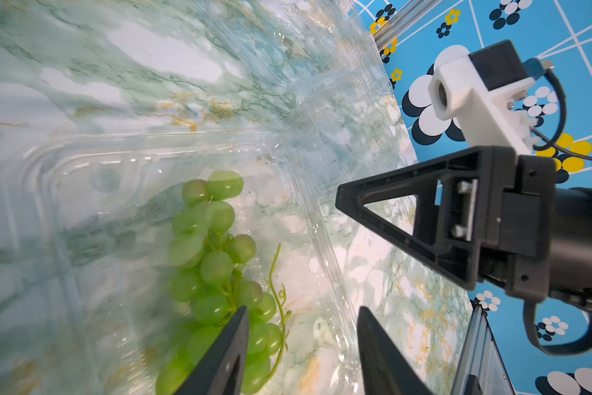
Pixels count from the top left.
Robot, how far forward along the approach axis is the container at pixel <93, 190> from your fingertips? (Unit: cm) 5.7 centimetres
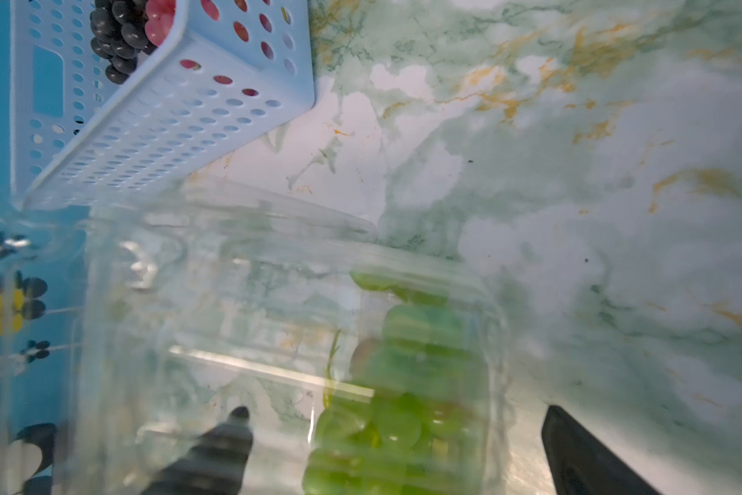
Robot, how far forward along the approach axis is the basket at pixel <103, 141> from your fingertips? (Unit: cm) 14.5 centimetres
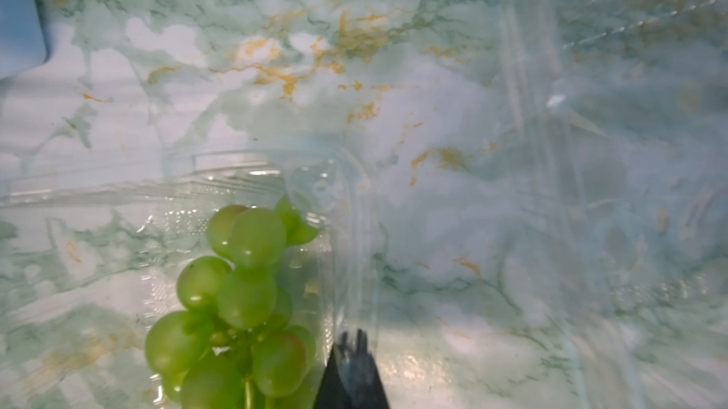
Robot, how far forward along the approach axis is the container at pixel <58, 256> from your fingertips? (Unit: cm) 4.9 centimetres
